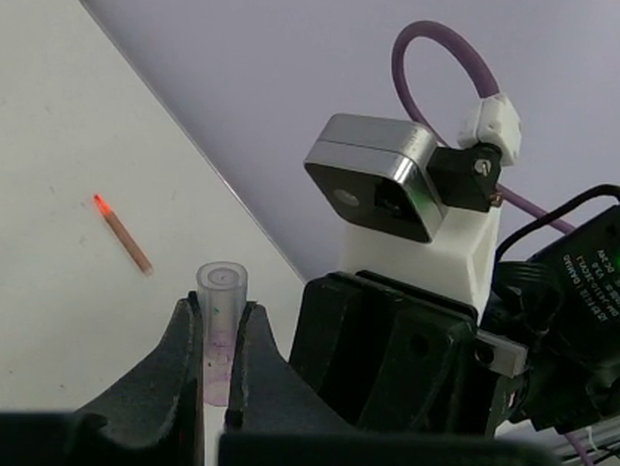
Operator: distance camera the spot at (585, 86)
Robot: The camera is 72.6 centimeters from the spot at (585, 86).
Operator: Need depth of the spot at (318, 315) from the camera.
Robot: About 21.2 centimeters.
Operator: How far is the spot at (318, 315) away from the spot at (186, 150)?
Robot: I'd say 65.1 centimeters.
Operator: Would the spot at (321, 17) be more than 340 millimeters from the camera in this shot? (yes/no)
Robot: yes
